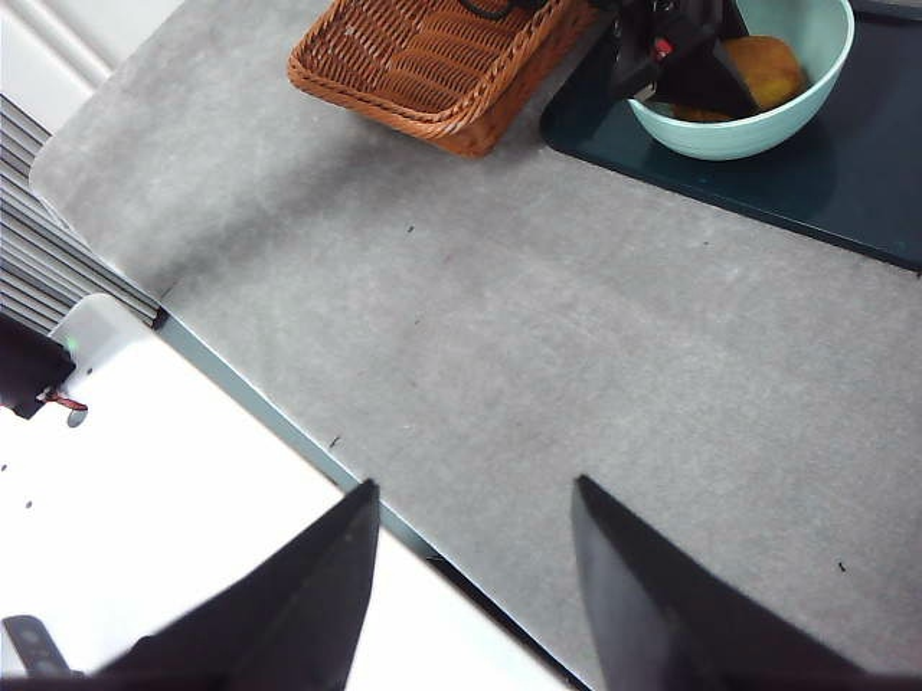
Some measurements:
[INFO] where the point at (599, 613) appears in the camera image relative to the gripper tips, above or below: Below.
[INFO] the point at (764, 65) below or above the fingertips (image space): Above.
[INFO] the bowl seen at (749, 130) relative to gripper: Right by 5.5 in, up by 2.1 in and forward by 9.5 in.
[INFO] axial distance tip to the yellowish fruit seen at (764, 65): 10.8 in.
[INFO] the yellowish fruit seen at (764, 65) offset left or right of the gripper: Right by 6.1 in.
